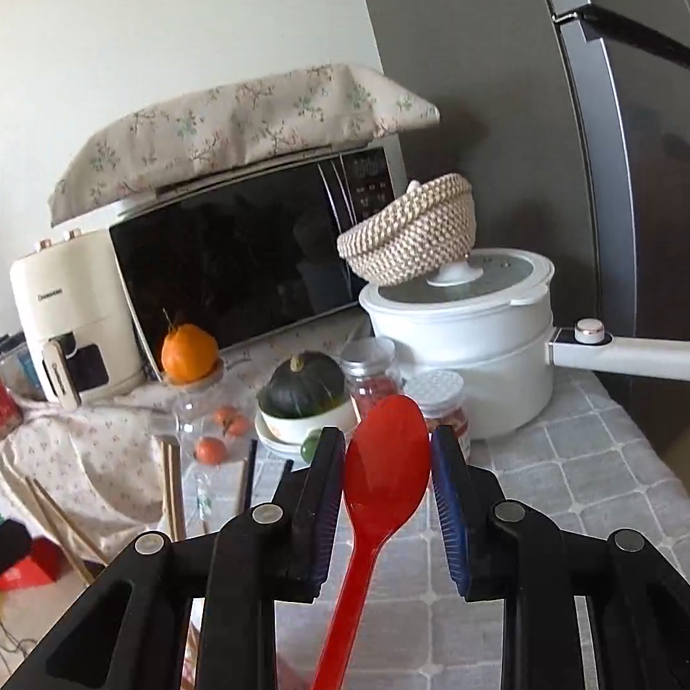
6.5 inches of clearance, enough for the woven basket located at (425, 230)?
Yep.
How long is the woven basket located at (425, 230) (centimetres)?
About 16.0 centimetres.
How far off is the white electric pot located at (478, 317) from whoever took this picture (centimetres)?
About 38.1 centimetres.
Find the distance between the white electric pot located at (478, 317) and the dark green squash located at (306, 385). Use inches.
About 9.0 inches.
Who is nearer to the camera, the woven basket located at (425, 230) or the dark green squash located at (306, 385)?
The woven basket.
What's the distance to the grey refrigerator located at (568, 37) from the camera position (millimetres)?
About 380 millimetres.
